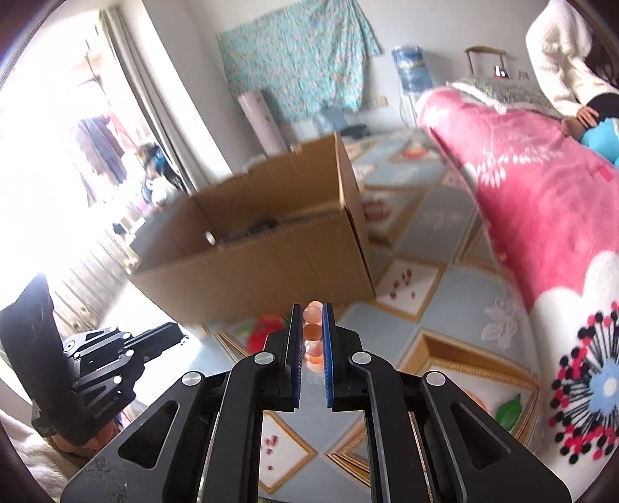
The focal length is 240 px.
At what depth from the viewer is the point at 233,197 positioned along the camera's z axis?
1.319 feet

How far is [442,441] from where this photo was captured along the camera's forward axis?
0.041m

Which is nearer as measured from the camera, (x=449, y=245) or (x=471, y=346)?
(x=471, y=346)

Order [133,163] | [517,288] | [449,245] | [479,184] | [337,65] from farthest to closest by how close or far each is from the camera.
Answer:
[133,163] → [337,65] → [479,184] → [449,245] → [517,288]

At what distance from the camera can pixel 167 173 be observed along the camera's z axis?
1.649 metres

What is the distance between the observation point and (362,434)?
14.7cm

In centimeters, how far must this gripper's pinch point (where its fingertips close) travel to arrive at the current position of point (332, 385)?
6.0

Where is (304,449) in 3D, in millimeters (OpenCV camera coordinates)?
(-10, 164, 151)

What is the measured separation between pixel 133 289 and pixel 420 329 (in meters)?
2.051

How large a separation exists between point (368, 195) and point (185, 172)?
181.8cm

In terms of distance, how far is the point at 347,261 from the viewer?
0.646 ft

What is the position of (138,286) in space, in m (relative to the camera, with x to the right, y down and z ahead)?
(-0.244, 0.043, 0.258)

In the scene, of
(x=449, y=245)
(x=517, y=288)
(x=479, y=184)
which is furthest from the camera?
(x=479, y=184)

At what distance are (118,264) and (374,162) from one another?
2.612 meters

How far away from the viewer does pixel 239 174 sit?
1.227ft

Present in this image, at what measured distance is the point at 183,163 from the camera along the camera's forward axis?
159.9 centimetres

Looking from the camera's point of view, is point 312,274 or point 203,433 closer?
point 203,433

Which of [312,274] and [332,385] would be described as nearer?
[332,385]

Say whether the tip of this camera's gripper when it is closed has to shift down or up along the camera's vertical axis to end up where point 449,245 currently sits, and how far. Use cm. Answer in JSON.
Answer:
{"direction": "up", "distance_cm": 4.7}

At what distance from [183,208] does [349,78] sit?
1848 millimetres

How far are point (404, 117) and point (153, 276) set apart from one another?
2.078 m

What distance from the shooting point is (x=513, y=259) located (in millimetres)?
205

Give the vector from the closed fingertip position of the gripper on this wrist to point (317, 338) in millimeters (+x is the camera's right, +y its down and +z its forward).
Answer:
(0, 6, -13)

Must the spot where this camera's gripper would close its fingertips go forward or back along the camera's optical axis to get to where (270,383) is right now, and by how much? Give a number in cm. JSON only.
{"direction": "back", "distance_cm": 5.9}

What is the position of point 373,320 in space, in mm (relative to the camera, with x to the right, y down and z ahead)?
(56, 64, 221)

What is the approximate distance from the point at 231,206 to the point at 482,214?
1.340ft

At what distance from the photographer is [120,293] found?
1692 millimetres
